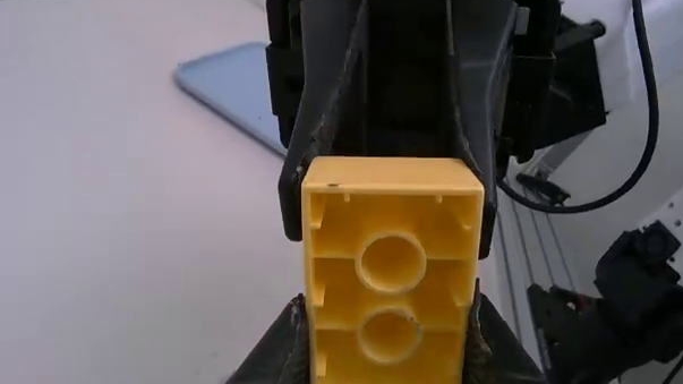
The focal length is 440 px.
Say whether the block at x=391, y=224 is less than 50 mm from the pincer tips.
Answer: yes
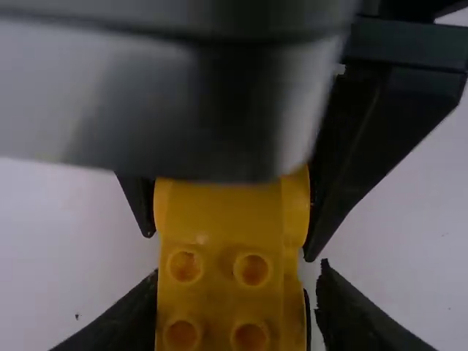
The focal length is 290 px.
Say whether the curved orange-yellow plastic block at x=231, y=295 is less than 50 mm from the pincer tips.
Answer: yes
